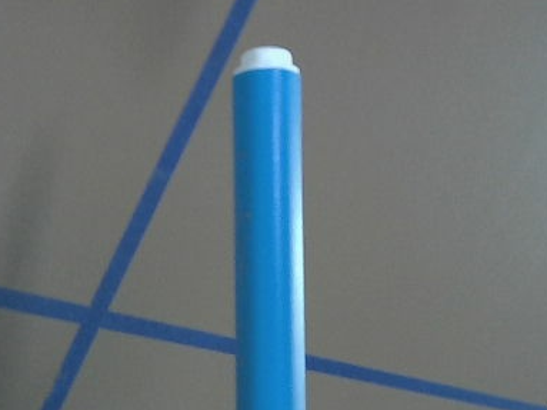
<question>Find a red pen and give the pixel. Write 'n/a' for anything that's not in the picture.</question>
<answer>n/a</answer>
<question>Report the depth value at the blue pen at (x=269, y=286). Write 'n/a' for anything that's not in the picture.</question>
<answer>5 inches</answer>
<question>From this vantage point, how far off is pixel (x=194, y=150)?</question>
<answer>12 inches</answer>
